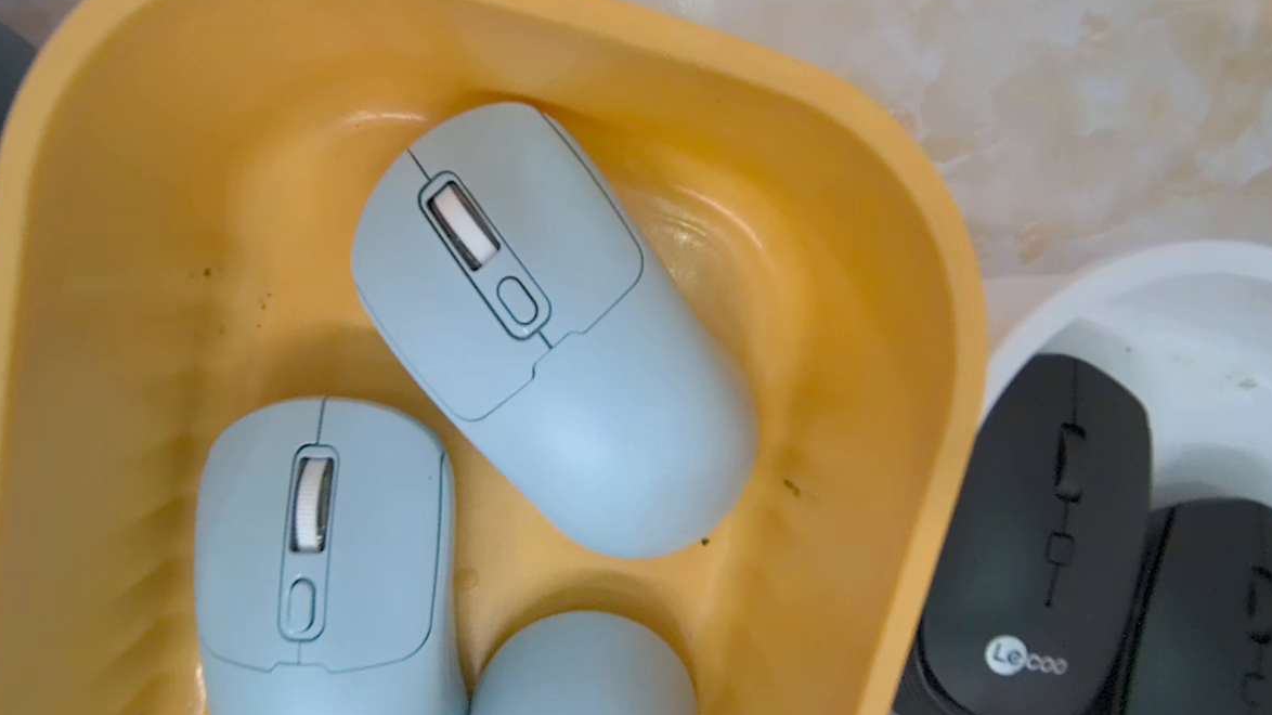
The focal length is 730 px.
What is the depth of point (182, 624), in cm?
18.5
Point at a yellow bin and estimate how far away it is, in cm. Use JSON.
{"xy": [226, 96], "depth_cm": 14.6}
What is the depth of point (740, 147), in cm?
14.8
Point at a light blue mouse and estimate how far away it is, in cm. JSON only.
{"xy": [327, 481], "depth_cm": 15.9}
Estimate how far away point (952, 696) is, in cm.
17.7
